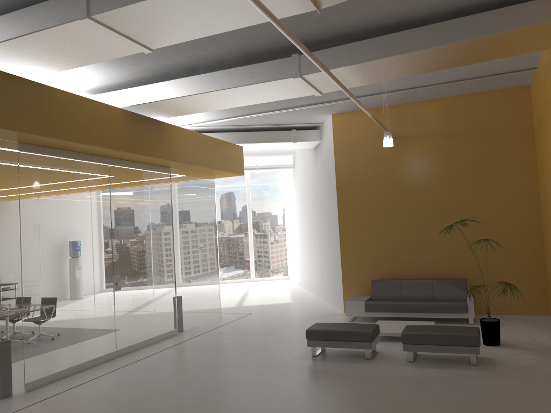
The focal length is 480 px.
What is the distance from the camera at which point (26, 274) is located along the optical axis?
20.8 ft

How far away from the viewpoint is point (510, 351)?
22.4 feet

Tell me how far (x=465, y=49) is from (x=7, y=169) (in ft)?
19.9

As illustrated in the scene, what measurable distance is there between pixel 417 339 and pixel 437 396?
4.31 feet

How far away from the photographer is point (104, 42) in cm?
530

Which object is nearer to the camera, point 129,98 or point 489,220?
point 129,98

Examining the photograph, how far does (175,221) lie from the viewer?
9.55 metres

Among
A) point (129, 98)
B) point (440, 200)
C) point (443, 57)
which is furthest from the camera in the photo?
point (440, 200)

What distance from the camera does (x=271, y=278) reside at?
1855 centimetres

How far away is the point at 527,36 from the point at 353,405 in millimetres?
4778

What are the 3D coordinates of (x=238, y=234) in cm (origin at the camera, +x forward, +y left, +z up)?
(1854, 145, -110)

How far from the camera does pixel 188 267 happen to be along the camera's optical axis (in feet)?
32.3

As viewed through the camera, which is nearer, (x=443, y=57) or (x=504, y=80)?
(x=443, y=57)

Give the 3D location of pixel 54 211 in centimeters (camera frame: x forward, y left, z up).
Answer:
(682, 317, -7)

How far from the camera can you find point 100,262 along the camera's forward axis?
24.9ft

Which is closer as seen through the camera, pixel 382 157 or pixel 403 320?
pixel 403 320

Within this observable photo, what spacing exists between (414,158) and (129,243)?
6040 mm

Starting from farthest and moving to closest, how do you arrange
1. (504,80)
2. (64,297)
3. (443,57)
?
(504,80) > (64,297) > (443,57)

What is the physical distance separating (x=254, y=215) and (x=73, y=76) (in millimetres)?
11695

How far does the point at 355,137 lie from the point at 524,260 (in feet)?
13.9

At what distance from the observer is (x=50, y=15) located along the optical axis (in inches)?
192

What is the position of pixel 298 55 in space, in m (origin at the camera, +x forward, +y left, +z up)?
(6.56, -0.32, 2.08)

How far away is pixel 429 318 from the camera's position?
9.55 m
